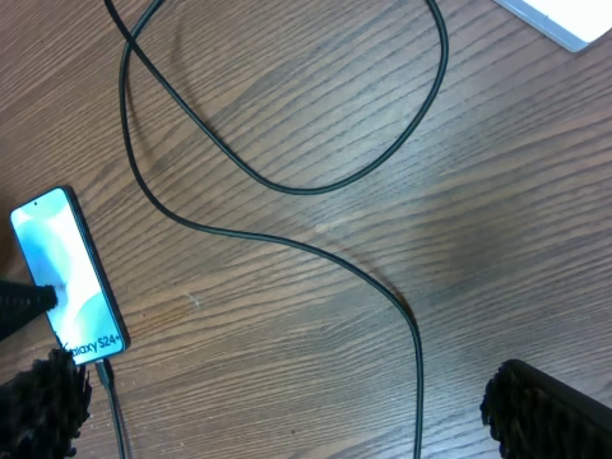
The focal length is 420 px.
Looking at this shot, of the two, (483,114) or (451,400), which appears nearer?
(483,114)

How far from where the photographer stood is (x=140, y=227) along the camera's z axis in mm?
351

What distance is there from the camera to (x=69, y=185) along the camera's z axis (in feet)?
1.20

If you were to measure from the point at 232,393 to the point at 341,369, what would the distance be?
0.10m

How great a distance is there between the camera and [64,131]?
360 mm

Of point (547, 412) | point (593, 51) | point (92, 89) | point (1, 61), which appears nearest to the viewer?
point (547, 412)

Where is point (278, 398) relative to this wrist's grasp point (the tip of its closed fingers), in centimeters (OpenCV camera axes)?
(-2.0, 10.3, 24.1)

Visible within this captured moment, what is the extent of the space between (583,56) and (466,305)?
0.563ft

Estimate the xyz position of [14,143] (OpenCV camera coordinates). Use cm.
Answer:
(-27.2, -8.0, 37.7)

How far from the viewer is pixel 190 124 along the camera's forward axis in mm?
326

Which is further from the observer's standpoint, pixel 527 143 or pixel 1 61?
pixel 1 61

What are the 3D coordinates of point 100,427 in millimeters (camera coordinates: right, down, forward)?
(-198, 191, 391)

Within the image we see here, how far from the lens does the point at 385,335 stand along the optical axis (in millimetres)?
306

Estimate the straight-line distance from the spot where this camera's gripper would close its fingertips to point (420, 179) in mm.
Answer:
218

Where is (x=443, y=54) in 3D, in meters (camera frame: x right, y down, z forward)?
(0.090, -0.115, 0.270)

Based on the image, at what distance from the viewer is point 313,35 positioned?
29.3 centimetres

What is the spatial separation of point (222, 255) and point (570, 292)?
24.8 cm

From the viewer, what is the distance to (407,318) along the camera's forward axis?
299 mm

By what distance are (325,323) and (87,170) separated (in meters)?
0.24

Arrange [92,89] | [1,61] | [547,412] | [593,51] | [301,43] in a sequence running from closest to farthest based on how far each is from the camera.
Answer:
[547,412], [593,51], [301,43], [92,89], [1,61]

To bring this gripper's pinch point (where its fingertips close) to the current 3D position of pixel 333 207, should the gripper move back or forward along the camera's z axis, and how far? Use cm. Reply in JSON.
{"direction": "forward", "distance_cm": 20.9}

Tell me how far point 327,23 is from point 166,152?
0.523 ft

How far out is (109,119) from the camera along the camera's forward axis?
0.35 metres

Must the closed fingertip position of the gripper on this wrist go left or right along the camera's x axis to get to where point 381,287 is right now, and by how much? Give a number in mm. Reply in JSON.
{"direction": "right", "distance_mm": 57}

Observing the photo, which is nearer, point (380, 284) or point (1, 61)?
point (380, 284)

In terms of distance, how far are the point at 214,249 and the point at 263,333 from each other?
3.08 inches

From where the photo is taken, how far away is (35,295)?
0.34 metres
